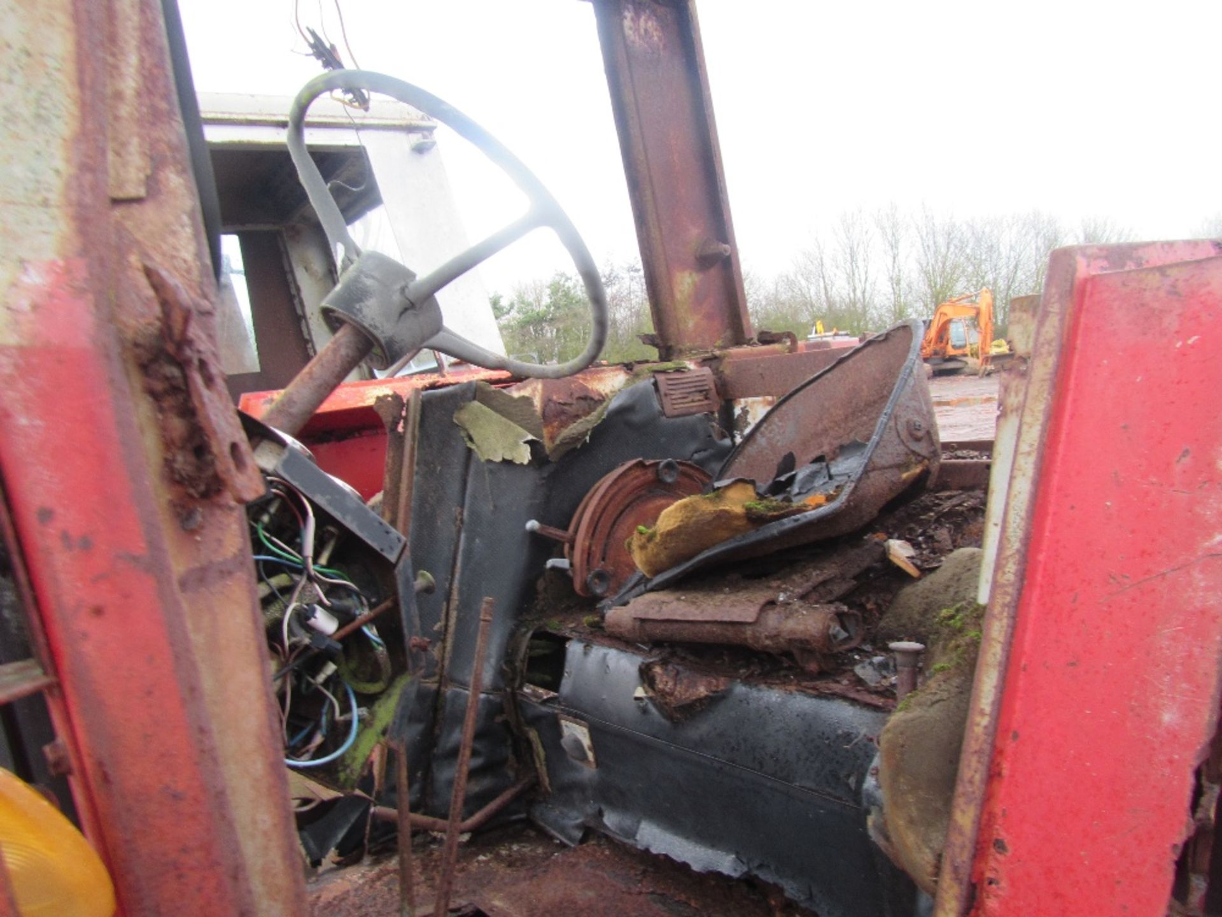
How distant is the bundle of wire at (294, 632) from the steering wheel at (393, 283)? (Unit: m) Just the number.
0.42
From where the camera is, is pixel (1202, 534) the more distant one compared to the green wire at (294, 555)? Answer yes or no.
no
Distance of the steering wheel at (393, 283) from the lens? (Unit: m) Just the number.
1.29
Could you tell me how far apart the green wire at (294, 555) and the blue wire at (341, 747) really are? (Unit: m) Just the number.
0.27
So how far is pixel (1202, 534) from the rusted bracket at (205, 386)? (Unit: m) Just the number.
0.74
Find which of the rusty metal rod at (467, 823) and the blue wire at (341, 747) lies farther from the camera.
rusty metal rod
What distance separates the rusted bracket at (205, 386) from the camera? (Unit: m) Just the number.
0.77
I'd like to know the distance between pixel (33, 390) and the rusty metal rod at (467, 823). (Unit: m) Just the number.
1.08
